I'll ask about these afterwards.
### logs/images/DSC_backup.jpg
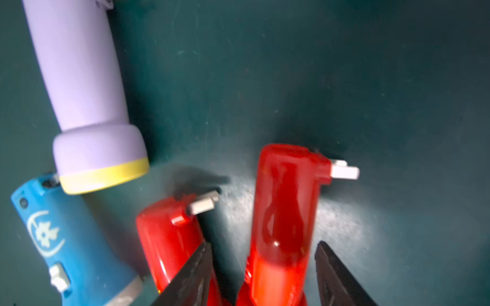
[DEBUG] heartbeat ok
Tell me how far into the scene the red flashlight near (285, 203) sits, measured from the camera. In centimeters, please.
about 9.3cm

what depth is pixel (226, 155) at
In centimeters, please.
about 13.6cm

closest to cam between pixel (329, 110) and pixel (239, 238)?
pixel (329, 110)

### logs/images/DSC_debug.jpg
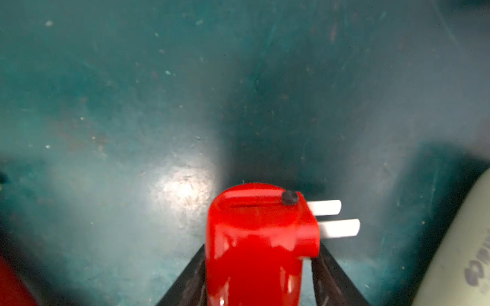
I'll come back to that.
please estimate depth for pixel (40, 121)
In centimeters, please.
about 8.3cm

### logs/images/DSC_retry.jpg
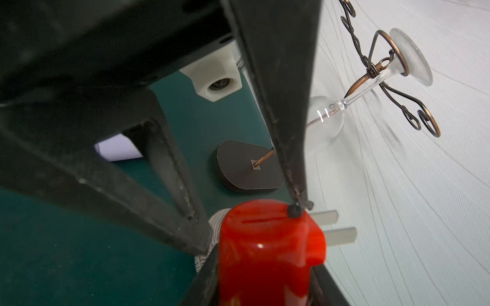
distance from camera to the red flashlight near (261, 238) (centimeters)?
about 7.0cm

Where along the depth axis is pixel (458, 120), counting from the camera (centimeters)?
about 30.7cm

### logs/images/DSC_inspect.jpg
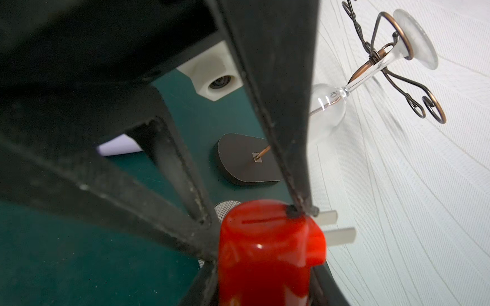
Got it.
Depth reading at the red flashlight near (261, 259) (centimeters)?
about 6.8cm

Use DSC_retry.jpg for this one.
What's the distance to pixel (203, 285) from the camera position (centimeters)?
about 7.4cm

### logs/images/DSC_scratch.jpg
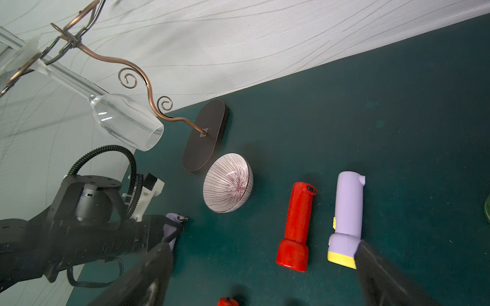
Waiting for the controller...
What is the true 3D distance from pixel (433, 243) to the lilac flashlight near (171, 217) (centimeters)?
about 45.0cm

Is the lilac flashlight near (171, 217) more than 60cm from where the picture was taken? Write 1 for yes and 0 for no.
0

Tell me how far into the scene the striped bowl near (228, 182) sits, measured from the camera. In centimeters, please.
about 42.5cm

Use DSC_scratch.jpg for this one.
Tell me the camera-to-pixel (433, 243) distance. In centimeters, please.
about 22.1cm

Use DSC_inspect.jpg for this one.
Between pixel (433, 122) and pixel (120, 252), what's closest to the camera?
pixel (120, 252)

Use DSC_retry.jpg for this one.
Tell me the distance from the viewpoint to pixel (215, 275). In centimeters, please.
about 8.0cm

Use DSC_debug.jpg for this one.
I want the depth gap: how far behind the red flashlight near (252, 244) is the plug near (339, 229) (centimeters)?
about 2.3cm

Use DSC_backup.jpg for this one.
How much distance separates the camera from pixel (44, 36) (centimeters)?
about 10.8cm

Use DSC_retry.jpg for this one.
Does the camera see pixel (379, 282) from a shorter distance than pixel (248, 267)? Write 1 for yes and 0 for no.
0

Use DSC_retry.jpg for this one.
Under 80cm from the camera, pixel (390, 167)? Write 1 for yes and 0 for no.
1

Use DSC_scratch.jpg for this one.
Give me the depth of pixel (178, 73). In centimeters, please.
about 59.5cm

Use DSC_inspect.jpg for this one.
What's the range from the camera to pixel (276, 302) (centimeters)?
about 7.0cm

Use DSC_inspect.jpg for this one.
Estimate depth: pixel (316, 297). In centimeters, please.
about 7.2cm

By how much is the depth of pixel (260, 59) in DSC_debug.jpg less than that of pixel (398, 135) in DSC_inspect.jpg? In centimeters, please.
30.2cm

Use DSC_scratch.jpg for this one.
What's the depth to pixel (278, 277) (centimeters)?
about 30.8cm

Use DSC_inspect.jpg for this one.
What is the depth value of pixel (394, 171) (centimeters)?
about 37.8cm

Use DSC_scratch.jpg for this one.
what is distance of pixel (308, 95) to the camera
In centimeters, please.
about 42.9cm

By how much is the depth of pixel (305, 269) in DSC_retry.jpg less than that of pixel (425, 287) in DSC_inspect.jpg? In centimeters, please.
27.2cm

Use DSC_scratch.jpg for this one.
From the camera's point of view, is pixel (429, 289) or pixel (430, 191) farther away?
pixel (430, 191)

